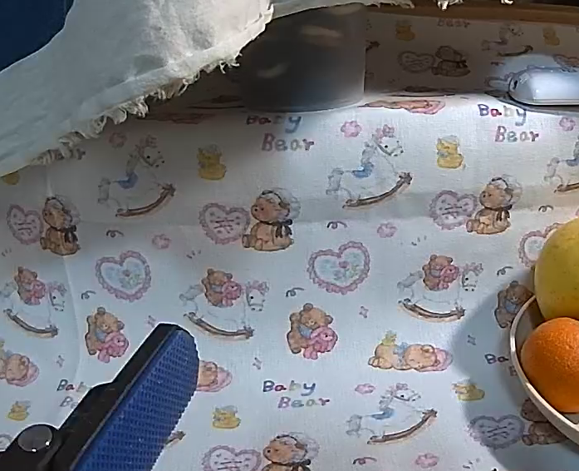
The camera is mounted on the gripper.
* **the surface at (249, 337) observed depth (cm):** 30.8
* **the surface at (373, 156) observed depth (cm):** 27.3
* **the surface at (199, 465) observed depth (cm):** 23.2
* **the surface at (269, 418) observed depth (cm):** 26.1
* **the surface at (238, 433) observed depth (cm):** 25.2
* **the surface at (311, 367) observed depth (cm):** 29.8
